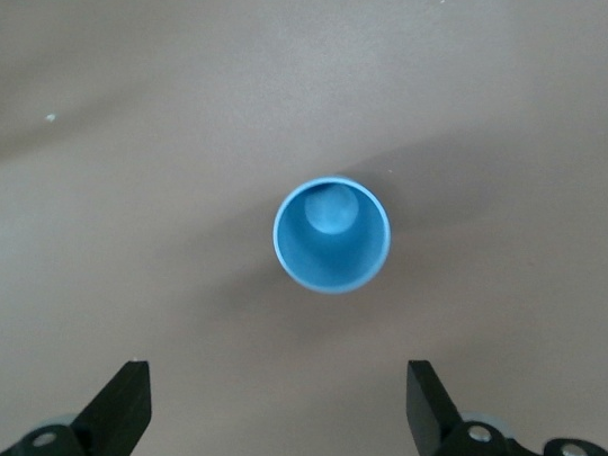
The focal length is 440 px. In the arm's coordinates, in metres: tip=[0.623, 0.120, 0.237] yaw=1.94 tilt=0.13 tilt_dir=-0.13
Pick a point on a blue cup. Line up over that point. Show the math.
Blue cup: at (332, 233)
Spot straight below the gripper: (312, 219)
Gap right in the image ≈ 0.018 m
Gap up in the image ≈ -0.014 m
Image right, in the arm's axes = (cos(yaw), sin(yaw)) = (cos(1.94), sin(1.94)) = (-0.361, 0.933)
Image up, in the arm's axes = (-sin(yaw), cos(yaw)) = (-0.933, -0.361)
Move = gap right × image right + gap up × image up = 0.018 × (-0.361, 0.933) + (-0.014) × (-0.933, -0.361) = (0.007, 0.022) m
New position = tip + move = (0.623, 0.120) + (0.007, 0.022) = (0.630, 0.142) m
Length of the move = √(0.007² + 0.022²) = 0.023 m
Lined up before the move (within 0.02 m)? 0.023 ≥ 0.02, so no
